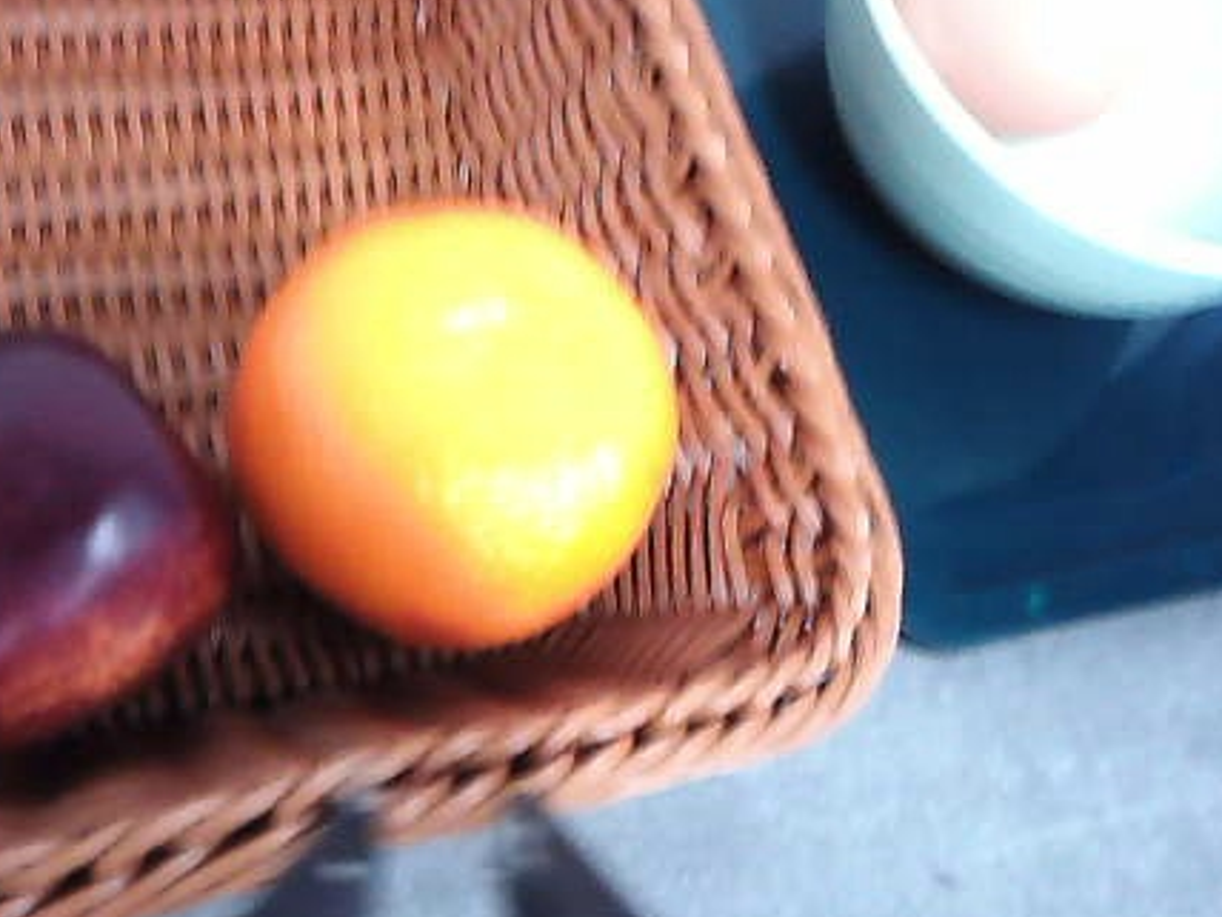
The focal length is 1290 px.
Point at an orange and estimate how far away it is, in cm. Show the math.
Position in the image: (455, 389)
Endpoints: (300, 267), (609, 576)
Span in pixels = sqrt((609 - 300)^2 + (576 - 267)^2) = 437 px
Real span ≈ 7.3 cm
Depth = focal length * real span / span in pixels = 1290 * 7.3 / 437 = 21.5 cm
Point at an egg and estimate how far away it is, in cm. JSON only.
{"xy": [1026, 24], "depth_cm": 32.9}
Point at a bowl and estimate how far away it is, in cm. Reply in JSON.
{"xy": [1177, 204], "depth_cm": 31.5}
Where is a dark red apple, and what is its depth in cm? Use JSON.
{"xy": [4, 541], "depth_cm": 18.2}
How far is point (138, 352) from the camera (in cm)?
25.8
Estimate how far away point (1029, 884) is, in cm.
26.8
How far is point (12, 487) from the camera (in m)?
0.18
